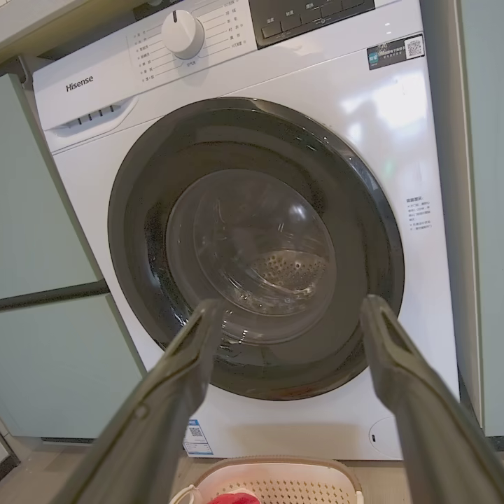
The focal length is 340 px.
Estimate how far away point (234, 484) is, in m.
0.599
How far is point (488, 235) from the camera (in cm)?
47.3
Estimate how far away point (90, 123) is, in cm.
53.6
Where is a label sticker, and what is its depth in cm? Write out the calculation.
Location: (403, 50)
Edge pixels: (368, 59), (423, 44)
Size in pixels = √((423 − 368)² + (59 − 44)²) = 57 px
True size ≈ 6.7 cm
Depth = focal length × true size ÷ size in pixels = 340 × 6.7 ÷ 57 = 40.0 cm
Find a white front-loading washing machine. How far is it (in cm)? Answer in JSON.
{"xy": [244, 149], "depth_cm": 47.5}
